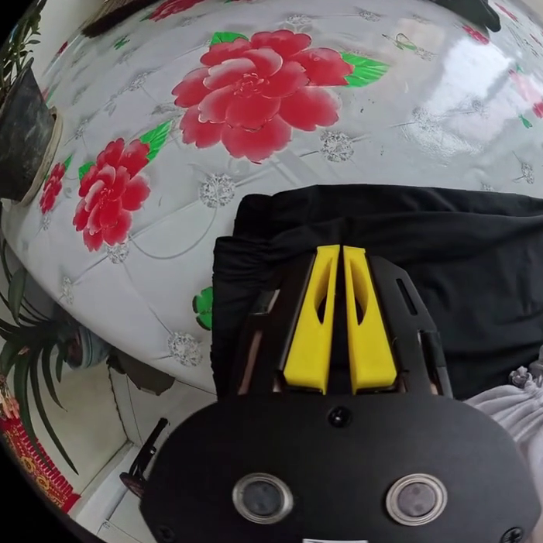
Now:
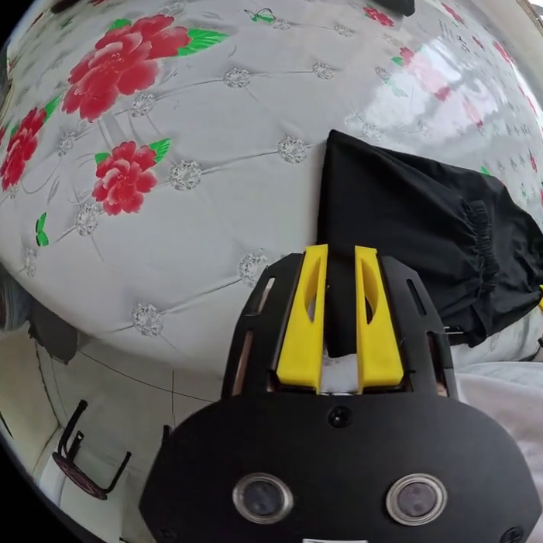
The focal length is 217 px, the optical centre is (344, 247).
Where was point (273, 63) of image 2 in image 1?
[452, 122]
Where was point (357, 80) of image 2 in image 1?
[502, 132]
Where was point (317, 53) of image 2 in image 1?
[472, 108]
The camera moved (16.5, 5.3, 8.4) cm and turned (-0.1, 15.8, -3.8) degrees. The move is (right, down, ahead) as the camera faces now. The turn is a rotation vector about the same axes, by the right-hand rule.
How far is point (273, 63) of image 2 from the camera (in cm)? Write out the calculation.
Match in image 1: (452, 122)
Lens distortion: too large to triangulate
Depth by eye ≈ 19.0 cm
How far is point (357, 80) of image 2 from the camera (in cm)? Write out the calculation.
Match in image 1: (502, 132)
Lens distortion: too large to triangulate
Depth by eye ≈ 24.2 cm
